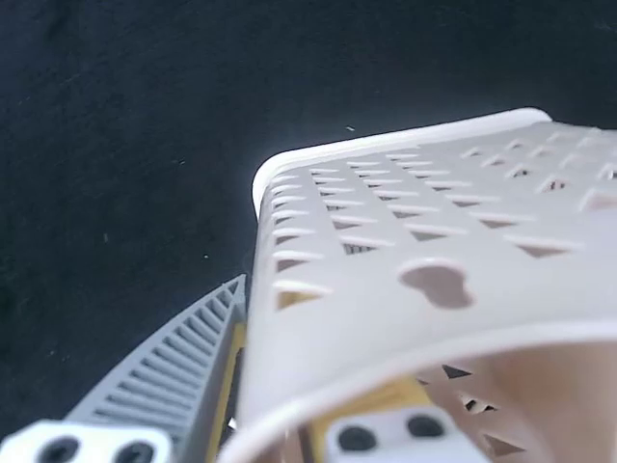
If you measured straight from point (442, 32) to point (339, 95) with a ruler, what would you get? [millimetres]
Answer: 58 mm
How far is point (339, 95) beyond point (362, 432) as seen from the camera? [millimetres]
Answer: 137 mm
What depth would a depth sensor at the camera report for point (576, 85)? [millimetres]
Answer: 218 mm
What's the distance from my viewpoint to point (156, 326)? [millimetres]
Answer: 208 mm
How far is point (442, 32) from me, looking through this camera? [millimetres]
Answer: 213 mm
Is point (129, 44) farther from the camera than point (137, 437)?
Answer: yes
